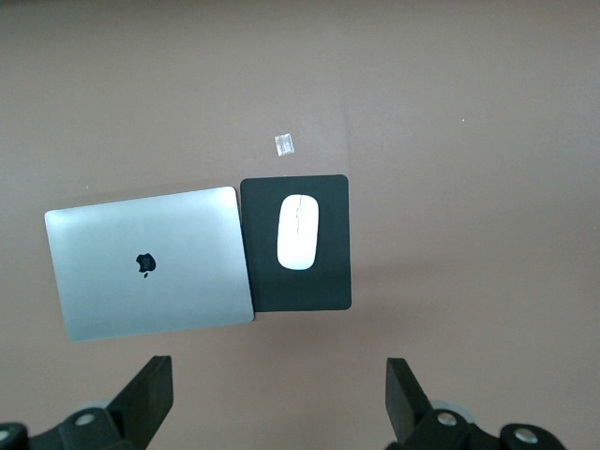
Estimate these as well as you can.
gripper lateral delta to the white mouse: 0.003 meters right
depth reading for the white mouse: 0.538 meters
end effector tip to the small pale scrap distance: 0.422 meters
